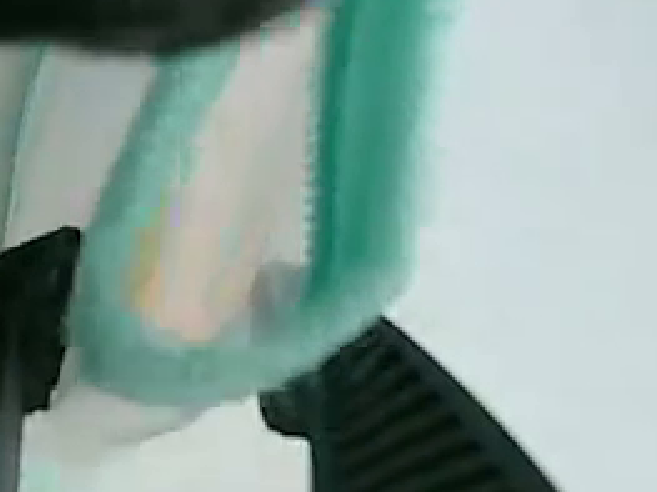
Which is closer to where the photo was taken from, the surface at <390, 458> or the surface at <553, 131>? the surface at <390, 458>
Out of the surface at <460, 458> and the surface at <460, 168>, which is closer in? the surface at <460, 458>
The surface at <463, 233> — depth? No need to be exact. roughly 349 millimetres
